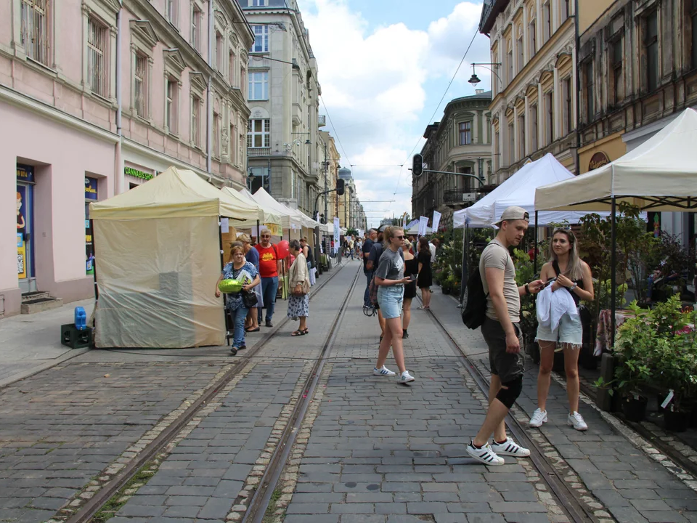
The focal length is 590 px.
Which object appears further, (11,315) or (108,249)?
(11,315)

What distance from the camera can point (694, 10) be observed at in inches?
556

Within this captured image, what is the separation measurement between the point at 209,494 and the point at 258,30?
48.8 m

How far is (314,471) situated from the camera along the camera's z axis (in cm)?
416

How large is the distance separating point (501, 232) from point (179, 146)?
19.3 meters

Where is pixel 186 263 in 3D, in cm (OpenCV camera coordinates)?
(-246, 3, 900)

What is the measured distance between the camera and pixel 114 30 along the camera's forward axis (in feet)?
52.7

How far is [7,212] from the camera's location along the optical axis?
11.3 metres

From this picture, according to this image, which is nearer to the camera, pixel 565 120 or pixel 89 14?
pixel 89 14

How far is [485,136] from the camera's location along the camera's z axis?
5295 cm

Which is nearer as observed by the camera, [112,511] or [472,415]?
[112,511]

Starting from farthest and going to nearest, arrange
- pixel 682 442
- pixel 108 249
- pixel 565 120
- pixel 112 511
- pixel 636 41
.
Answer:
pixel 565 120 → pixel 636 41 → pixel 108 249 → pixel 682 442 → pixel 112 511

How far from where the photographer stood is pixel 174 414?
556 cm

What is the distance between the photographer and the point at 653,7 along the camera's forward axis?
52.3 feet

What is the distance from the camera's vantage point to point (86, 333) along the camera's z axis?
8.99m

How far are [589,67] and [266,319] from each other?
15.7 metres

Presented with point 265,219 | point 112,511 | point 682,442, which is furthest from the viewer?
point 265,219

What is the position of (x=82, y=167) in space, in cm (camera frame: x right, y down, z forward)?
(-652, -230, 1446)

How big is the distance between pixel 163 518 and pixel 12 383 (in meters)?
4.41

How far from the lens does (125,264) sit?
29.8 feet

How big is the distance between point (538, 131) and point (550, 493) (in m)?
24.8

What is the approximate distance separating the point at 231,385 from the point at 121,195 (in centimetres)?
448

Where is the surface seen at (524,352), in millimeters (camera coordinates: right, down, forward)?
(2491, 1289, 8362)
